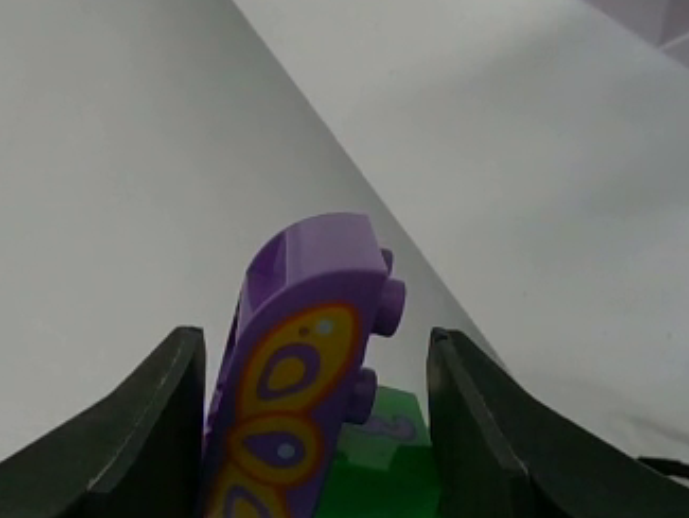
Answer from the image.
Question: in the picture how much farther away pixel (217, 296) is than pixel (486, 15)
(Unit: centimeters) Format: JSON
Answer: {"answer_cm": 30.8}

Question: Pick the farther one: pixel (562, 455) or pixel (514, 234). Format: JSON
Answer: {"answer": "pixel (514, 234)"}

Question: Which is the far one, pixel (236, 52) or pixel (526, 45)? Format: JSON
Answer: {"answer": "pixel (236, 52)"}

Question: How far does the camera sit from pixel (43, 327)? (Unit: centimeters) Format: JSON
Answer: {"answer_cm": 69.2}

